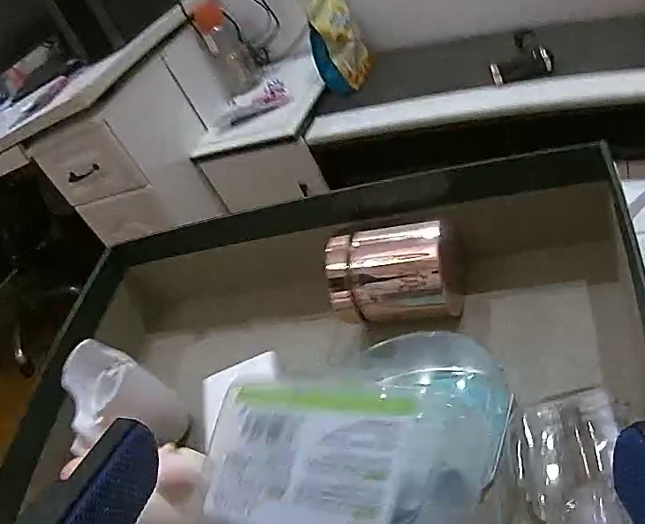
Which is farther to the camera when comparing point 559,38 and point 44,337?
point 44,337

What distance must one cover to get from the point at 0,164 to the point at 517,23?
4.418 ft

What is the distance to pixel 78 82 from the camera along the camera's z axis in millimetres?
1100

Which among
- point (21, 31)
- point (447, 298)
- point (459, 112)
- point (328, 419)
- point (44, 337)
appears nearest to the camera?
point (328, 419)

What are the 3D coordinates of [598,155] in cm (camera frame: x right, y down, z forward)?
(11.3, -4.5, 20.2)

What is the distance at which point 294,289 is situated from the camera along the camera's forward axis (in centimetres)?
29.4

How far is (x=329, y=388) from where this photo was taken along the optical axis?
160mm

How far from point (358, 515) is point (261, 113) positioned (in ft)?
3.865

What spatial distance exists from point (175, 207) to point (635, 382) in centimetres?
115.5

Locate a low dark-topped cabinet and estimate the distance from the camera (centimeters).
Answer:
[588, 82], 86.9 centimeters

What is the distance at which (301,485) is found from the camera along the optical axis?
0.146 m

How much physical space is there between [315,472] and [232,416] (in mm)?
40

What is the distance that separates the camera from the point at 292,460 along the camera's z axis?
152 mm

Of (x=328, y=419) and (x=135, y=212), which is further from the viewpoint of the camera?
(x=135, y=212)

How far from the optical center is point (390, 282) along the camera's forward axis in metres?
0.226

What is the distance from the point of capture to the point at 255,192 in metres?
1.282

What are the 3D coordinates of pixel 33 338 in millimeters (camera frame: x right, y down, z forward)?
(-1109, 283, 1855)

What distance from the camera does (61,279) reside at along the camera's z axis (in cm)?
191.2
